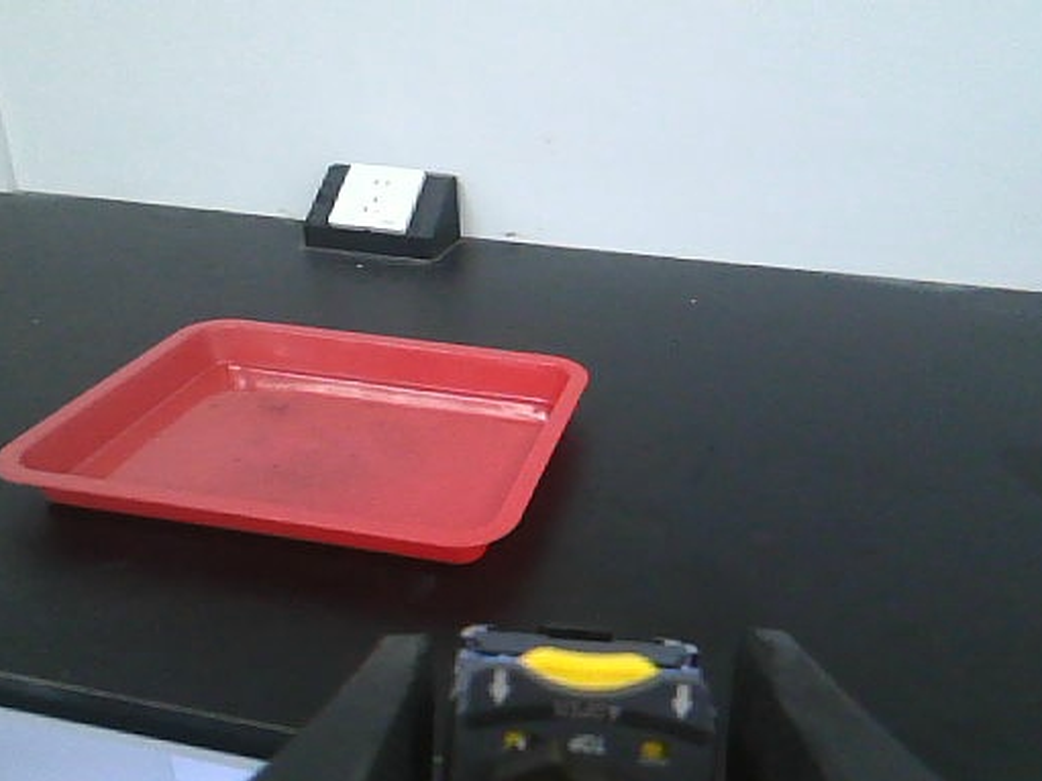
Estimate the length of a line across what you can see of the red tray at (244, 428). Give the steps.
Actual size: about 33.0 cm
Edge pixels: (62, 408), (544, 463)
Size in pixels = sqrt((544 - 62)^2 + (463 - 408)^2) = 485 px
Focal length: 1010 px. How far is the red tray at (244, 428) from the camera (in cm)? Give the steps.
Distance = focal length * actual size / size in pixels = 1010 * 33.0 / 485 = 68.7 cm
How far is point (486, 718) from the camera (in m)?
0.09
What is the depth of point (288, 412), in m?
0.75
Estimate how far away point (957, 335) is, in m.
0.93
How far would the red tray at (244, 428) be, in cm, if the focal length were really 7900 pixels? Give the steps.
Distance = focal length * actual size / size in pixels = 7900 * 33.0 / 485 = 537.5 cm
